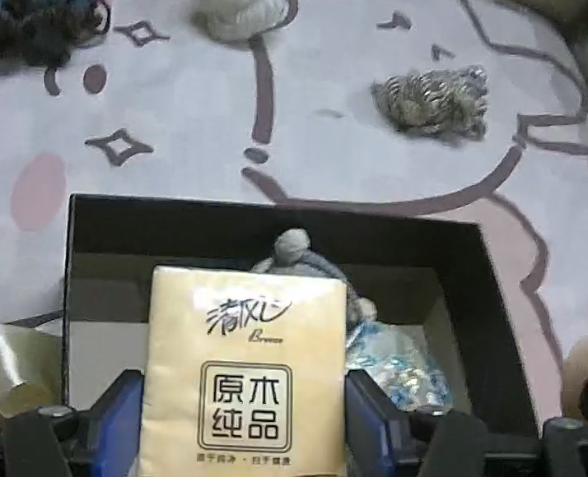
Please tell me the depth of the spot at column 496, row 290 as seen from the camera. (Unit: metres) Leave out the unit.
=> 0.282
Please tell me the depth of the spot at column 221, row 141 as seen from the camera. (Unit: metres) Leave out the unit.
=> 0.356
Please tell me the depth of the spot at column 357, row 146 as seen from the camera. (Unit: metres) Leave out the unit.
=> 0.394
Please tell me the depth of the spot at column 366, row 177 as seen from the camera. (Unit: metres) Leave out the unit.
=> 0.383
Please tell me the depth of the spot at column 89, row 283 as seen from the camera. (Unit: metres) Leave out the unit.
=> 0.280
